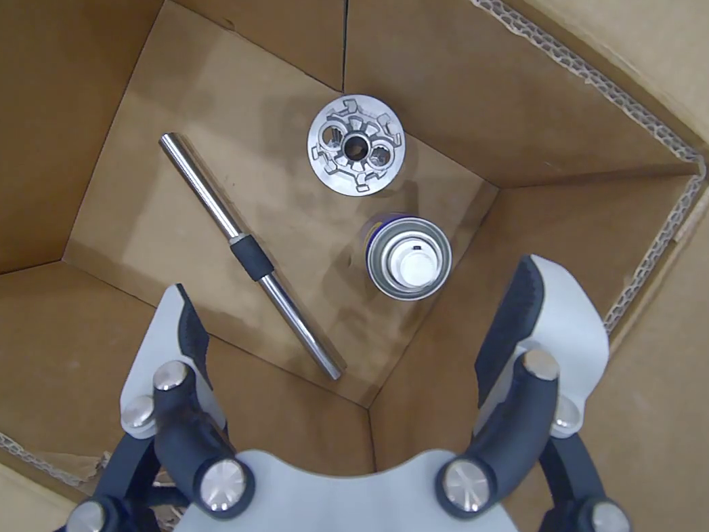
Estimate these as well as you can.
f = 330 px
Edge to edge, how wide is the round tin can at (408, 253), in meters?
About 0.045 m across.

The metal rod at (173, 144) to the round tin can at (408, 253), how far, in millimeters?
They're about 194 mm apart.

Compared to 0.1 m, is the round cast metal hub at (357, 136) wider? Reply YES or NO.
NO

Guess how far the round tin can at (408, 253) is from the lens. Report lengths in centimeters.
Roughly 15.7 cm from the viewpoint.

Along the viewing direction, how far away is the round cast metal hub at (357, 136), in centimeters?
Close to 20.0 cm.

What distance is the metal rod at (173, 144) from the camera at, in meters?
Estimated at 0.235 m.

